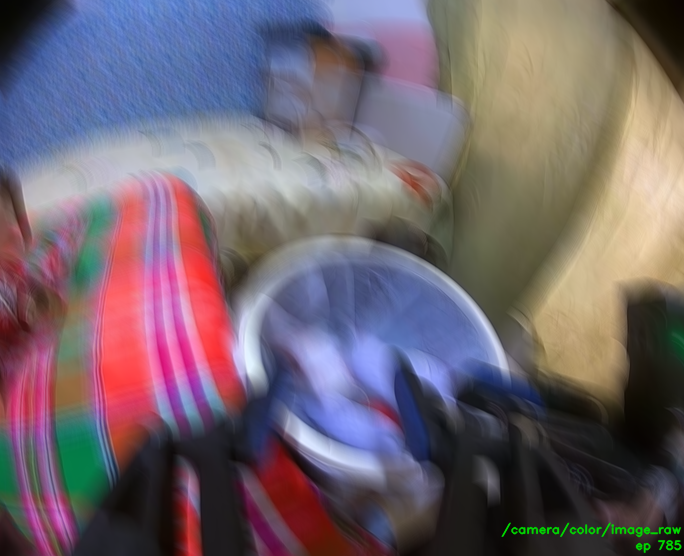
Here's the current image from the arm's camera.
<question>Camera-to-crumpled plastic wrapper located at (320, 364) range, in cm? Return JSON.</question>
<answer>{"answer_cm": 18.8}</answer>
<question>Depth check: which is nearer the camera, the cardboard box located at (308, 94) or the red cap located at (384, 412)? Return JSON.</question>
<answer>{"answer": "red cap"}</answer>
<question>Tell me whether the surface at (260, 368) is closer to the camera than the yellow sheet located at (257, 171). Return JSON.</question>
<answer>{"answer": true}</answer>
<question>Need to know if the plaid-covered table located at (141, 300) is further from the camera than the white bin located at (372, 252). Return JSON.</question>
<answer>{"answer": false}</answer>
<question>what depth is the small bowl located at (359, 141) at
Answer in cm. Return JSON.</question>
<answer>{"answer_cm": 95.4}</answer>
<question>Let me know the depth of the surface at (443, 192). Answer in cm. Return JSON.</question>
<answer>{"answer_cm": 88.8}</answer>
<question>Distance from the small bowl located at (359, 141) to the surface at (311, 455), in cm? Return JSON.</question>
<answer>{"answer_cm": 110.2}</answer>
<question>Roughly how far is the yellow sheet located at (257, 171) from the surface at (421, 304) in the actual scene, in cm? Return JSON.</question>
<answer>{"answer_cm": 54.0}</answer>
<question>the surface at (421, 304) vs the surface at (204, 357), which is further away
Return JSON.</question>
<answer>{"answer": "surface at (421, 304)"}</answer>
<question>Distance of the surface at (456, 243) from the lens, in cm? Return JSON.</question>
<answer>{"answer_cm": 93.8}</answer>
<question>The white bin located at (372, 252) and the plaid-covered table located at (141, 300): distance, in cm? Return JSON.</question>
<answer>{"answer_cm": 24.1}</answer>
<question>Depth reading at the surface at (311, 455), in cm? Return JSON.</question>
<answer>{"answer_cm": 13.0}</answer>
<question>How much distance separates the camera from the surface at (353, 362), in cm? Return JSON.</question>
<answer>{"answer_cm": 22.6}</answer>
